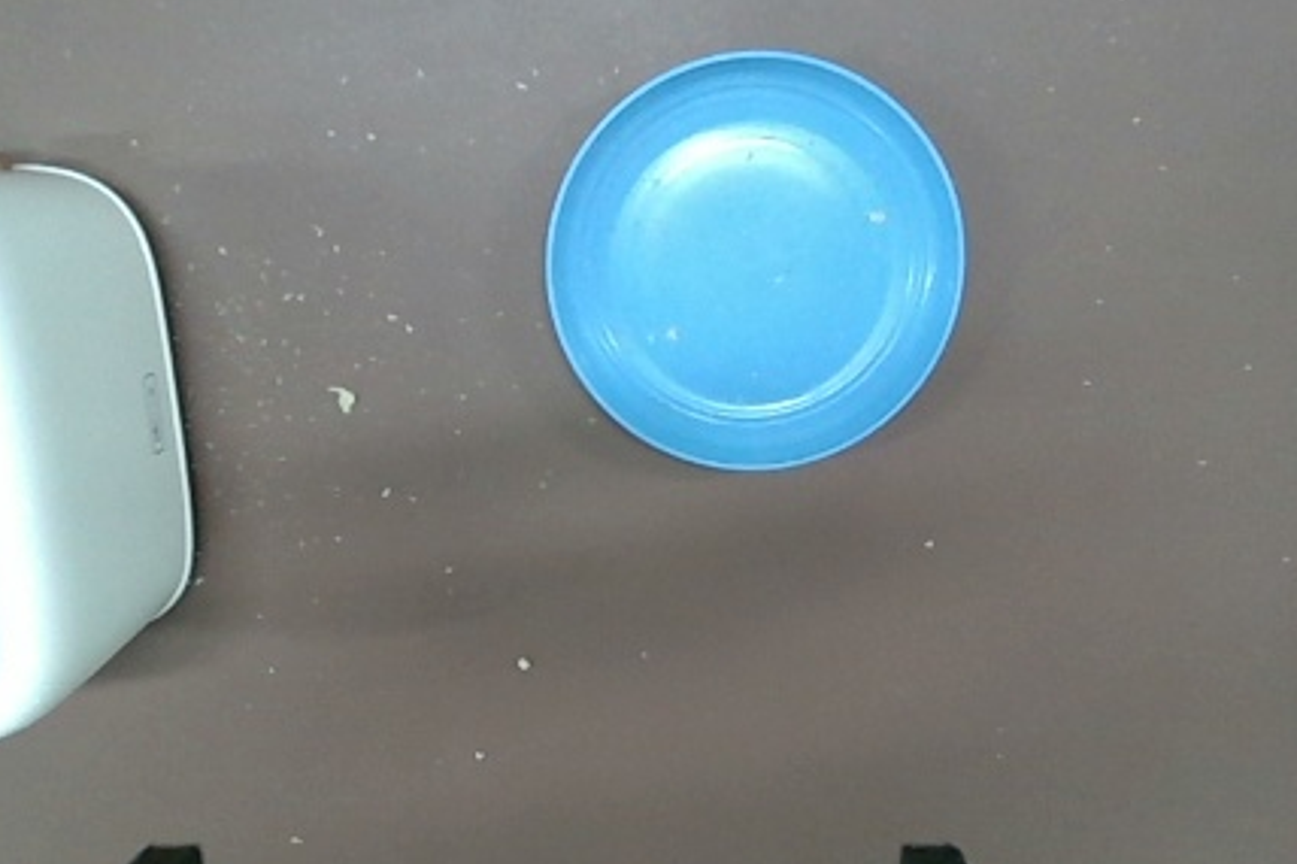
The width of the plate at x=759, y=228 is twenty centimetres.
